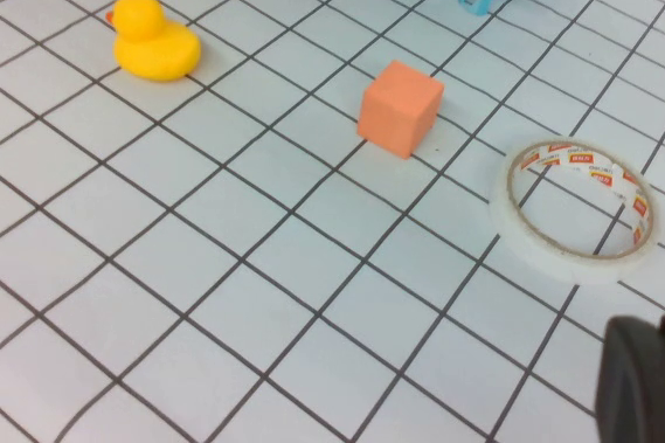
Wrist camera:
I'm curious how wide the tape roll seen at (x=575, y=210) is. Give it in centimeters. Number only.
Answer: 9.1
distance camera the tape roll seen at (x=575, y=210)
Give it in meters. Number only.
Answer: 0.420
